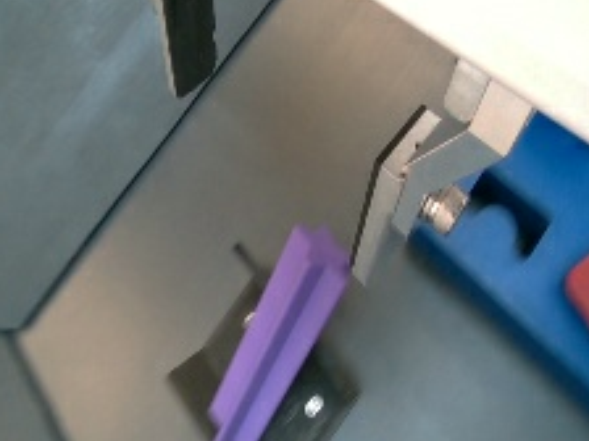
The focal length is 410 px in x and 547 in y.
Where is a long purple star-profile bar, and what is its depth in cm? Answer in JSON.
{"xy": [311, 276], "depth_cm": 24.9}
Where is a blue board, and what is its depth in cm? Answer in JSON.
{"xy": [529, 219], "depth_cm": 30.2}
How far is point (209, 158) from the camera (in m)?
0.419
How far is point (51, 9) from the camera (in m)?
0.378
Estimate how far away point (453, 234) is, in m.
0.298
